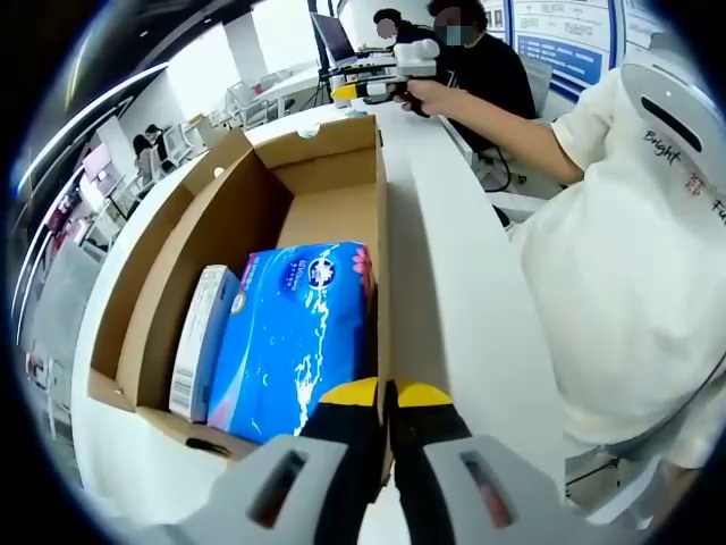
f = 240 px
Looking at the spot at pixel x=313, y=136 and the spot at pixel x=273, y=363, the one further back is the spot at pixel x=313, y=136.
From where the picture was taken, the spot at pixel x=410, y=123 is about 40.3 cm away.
Of the spot at pixel x=279, y=114 and the spot at pixel x=516, y=428, the more distant from the viewpoint is the spot at pixel x=279, y=114.
